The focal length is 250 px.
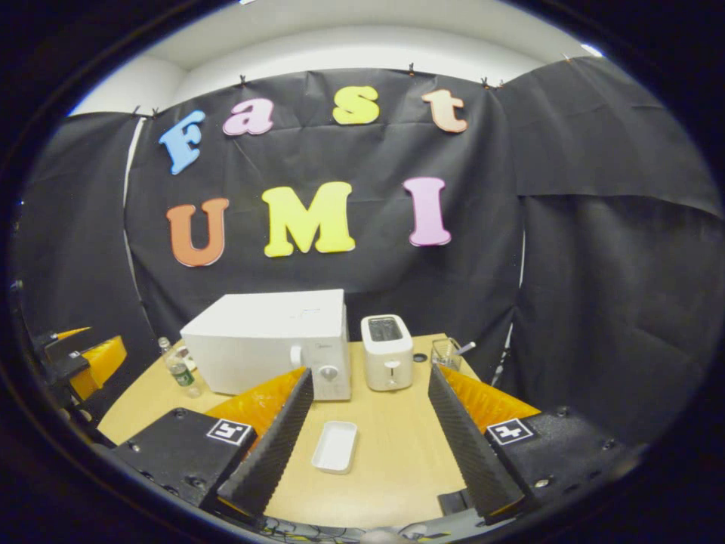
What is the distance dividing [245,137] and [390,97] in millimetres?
658

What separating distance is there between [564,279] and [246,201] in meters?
1.266

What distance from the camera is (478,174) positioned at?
87.1 centimetres

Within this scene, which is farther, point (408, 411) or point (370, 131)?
point (370, 131)

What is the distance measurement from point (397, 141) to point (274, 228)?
0.635 m

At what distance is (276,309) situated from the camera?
1.962ft

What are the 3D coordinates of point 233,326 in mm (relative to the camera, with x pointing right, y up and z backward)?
(-305, -143, -502)

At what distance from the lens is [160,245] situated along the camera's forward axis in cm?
73.4

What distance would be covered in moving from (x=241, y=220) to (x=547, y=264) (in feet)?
4.047

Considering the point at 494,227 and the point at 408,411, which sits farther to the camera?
the point at 494,227

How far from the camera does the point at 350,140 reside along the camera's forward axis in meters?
0.836

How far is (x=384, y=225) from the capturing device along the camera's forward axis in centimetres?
90.1

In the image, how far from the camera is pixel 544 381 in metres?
0.706

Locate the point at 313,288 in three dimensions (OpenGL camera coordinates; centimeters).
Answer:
(-19.6, -7.2, -94.1)

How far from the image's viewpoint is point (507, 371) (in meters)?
1.014

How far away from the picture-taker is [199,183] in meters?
0.778

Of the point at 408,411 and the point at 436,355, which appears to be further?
the point at 436,355
